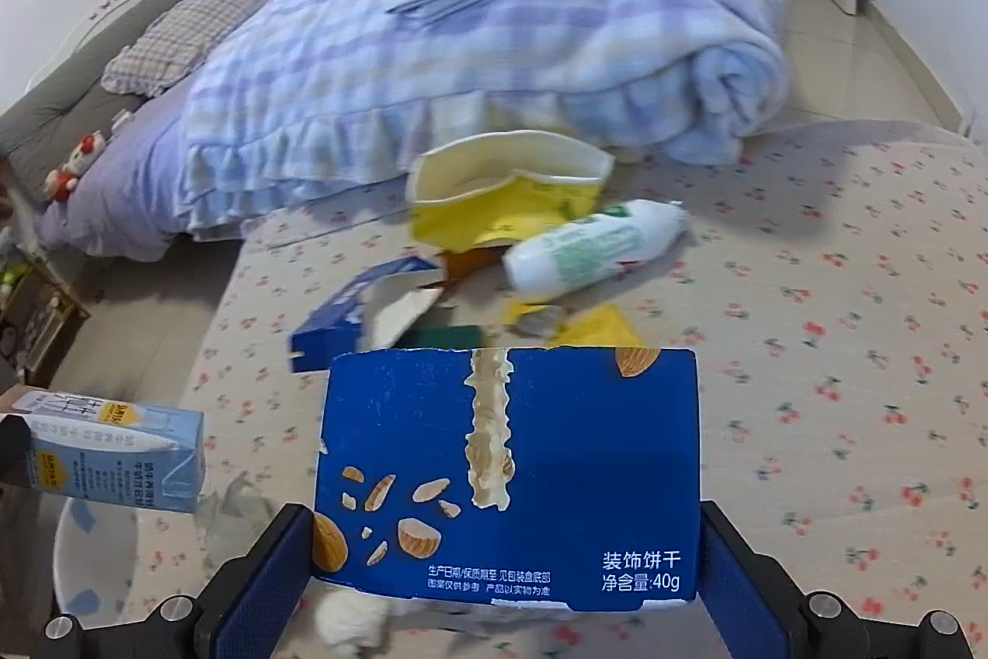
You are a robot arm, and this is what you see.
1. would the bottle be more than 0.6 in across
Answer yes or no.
yes
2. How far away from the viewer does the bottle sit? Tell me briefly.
From the viewpoint of this photo, the bottle is 10.5 in away.
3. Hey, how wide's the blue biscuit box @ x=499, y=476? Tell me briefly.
From the image, the width of the blue biscuit box @ x=499, y=476 is estimated at 2.2 in.
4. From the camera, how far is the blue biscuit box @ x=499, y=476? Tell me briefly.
The camera sees the blue biscuit box @ x=499, y=476 at a depth of 4.1 in.
